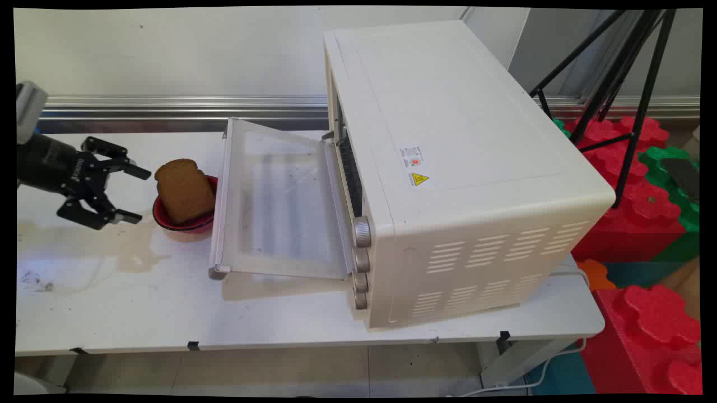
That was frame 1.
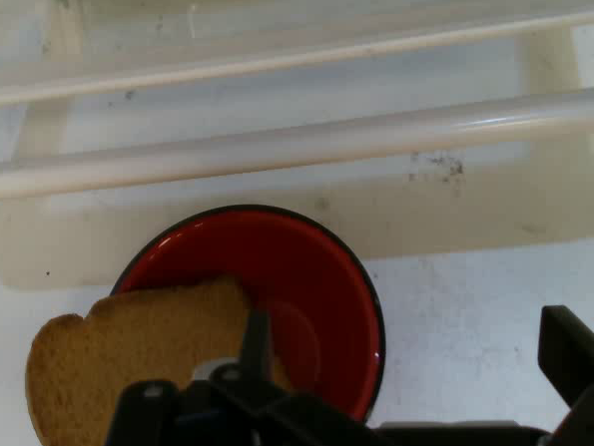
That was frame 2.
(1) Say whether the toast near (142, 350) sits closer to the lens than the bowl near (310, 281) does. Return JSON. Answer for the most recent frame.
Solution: {"estimate": true}
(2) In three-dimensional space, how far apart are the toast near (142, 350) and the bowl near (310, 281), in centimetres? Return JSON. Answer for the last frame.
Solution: {"estimate_cm": 10.8}
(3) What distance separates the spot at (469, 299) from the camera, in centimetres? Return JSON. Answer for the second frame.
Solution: {"estimate_cm": 37.9}
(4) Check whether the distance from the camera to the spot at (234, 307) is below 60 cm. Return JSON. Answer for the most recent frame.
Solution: {"estimate": true}
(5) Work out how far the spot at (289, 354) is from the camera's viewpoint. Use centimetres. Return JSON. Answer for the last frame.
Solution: {"estimate_cm": 37.8}
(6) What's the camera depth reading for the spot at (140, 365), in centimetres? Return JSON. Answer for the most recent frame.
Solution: {"estimate_cm": 31.1}
